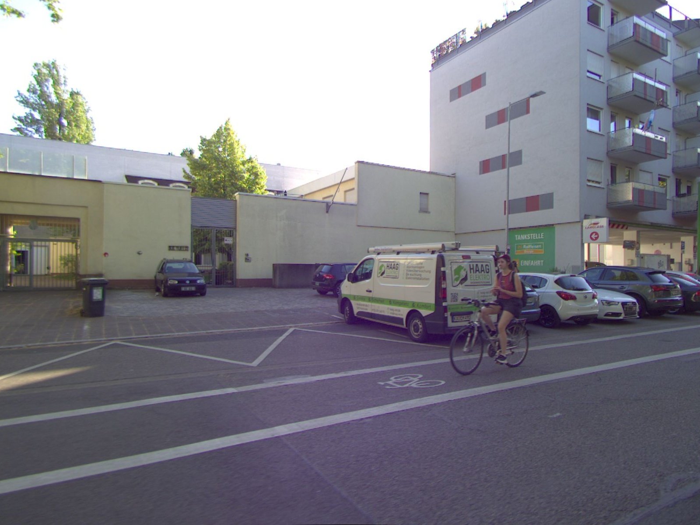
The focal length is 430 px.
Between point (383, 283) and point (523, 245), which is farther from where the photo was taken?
point (523, 245)

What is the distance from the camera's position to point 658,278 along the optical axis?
555 inches

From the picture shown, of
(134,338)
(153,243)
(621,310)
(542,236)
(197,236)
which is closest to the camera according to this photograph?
(134,338)

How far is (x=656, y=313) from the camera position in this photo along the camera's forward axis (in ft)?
45.9

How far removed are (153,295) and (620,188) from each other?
24.1 m

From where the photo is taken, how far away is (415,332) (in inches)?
380

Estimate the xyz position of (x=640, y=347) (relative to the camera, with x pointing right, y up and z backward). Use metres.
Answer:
(5.57, -1.56, -8.31)

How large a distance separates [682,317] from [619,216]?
13.1 meters

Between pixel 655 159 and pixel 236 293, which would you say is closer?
pixel 236 293

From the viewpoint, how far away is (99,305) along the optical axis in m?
12.2

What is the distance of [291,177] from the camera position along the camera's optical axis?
58874 mm

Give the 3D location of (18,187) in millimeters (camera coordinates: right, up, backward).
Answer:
(-14341, 3115, -18520)

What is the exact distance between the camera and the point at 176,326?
10.9 meters

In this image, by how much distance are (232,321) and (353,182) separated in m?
16.8

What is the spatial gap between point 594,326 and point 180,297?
1439 cm

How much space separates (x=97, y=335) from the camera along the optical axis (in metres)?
9.80

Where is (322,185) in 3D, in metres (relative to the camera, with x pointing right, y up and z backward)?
(-2.12, 5.57, -32.41)

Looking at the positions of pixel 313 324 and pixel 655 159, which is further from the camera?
pixel 655 159

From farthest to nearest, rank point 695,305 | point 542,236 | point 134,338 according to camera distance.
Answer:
point 542,236, point 695,305, point 134,338

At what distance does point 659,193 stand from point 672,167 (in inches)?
230

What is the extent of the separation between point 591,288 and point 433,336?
5489 mm

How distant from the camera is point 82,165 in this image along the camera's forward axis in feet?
153

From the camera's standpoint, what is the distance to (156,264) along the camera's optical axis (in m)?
21.3
